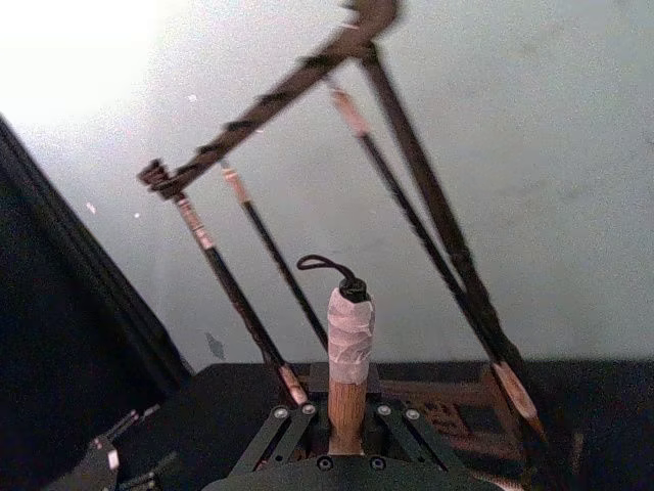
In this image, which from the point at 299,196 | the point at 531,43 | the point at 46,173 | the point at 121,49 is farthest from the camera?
the point at 46,173

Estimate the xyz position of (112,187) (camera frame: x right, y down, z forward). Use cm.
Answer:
(-42.5, -11.7, 80.3)

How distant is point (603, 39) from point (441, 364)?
379 millimetres

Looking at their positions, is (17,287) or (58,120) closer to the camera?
(58,120)

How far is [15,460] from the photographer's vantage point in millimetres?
807

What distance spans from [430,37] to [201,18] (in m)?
0.277

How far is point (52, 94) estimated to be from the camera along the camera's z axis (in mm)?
755

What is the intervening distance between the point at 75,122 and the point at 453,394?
2.662ft

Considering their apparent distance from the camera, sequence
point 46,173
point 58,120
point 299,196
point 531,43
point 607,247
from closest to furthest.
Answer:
point 531,43
point 607,247
point 299,196
point 58,120
point 46,173

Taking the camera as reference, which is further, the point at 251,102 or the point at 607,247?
the point at 251,102

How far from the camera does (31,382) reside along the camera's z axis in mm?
857

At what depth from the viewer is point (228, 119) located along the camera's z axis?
518mm

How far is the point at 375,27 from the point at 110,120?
0.632 metres

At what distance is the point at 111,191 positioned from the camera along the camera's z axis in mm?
816

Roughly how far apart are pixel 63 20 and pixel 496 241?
70.5 centimetres

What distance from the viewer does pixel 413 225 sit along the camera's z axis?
0.735ft

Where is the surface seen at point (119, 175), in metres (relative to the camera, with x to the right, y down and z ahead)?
(-0.393, -0.134, 0.764)

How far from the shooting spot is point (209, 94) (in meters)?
0.514

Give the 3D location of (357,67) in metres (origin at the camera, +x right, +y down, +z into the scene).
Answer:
(0.031, -0.171, 0.382)

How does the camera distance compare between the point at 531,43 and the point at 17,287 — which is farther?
the point at 17,287

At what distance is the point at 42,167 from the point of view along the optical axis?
96.3cm

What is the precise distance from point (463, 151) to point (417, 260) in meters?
0.138

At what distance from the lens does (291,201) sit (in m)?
0.527
